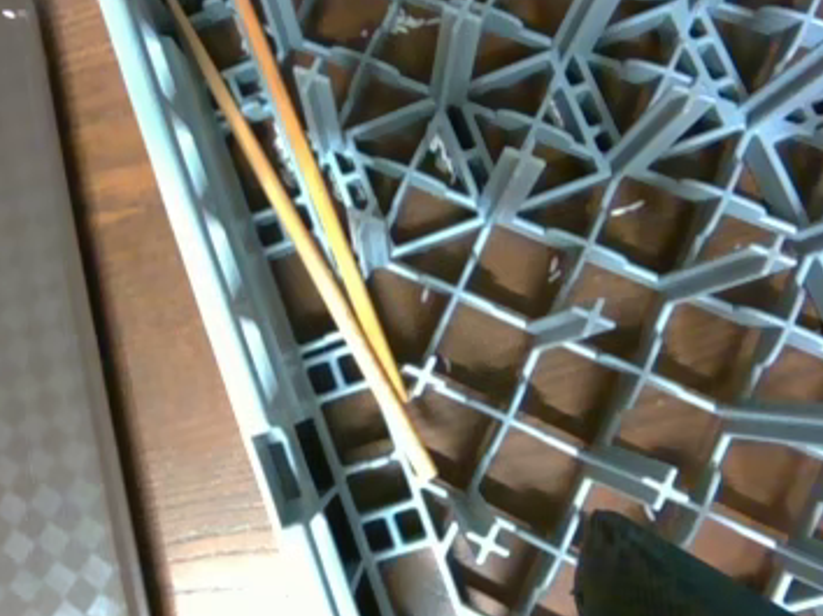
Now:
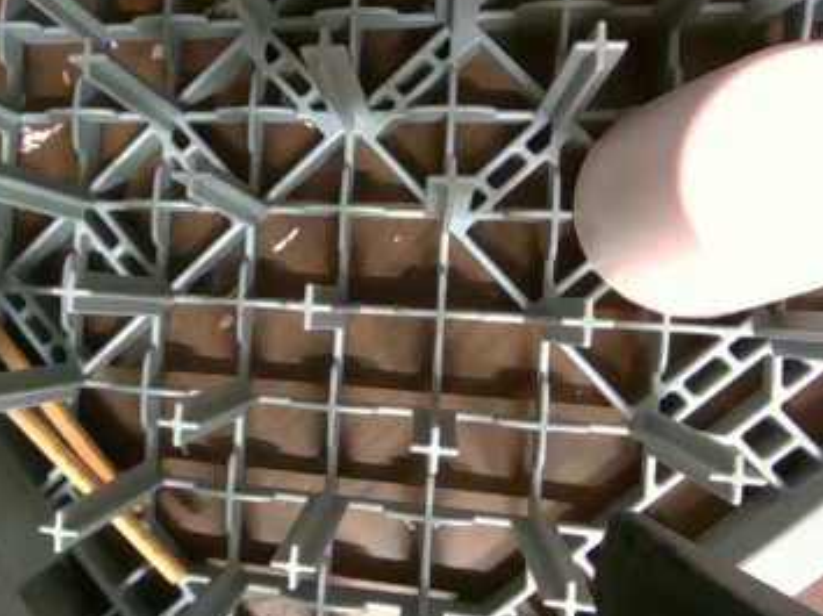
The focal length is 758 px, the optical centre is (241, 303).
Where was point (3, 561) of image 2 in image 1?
[288, 393]
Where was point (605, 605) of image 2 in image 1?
on the gripper
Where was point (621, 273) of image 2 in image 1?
out of view
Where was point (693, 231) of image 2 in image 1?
out of view
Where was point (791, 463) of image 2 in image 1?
out of view
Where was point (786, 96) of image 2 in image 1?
out of view
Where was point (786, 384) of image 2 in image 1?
out of view
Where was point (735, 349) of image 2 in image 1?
out of view
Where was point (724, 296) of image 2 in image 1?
out of view
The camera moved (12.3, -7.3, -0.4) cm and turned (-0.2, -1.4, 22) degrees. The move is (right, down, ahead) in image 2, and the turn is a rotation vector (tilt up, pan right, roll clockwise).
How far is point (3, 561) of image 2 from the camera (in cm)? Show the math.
Same point in image 1: (288, 393)
Lens distortion: small
With the camera's turn undone = (288, 393) rotated by (0.2, 1.4, -22) degrees = (336, 363)
Shift in x = 336 − 3 = 333 px
Pixels from centre = 336 − 241 = 95 px
Depth = (focal length × move right − pixels from centre × move ahead) ÷ shift = (758 × 12.3 − 95 × (-0.4)) ÷ 333 = (9323.4 − (-38)) ÷ 333 = 9361.4 ÷ 333 = 28.1 cm
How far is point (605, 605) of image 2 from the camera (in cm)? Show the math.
Same point in image 1: it moves with the camera, so can't triangulate
Depth by eye ≈ 8.6 cm
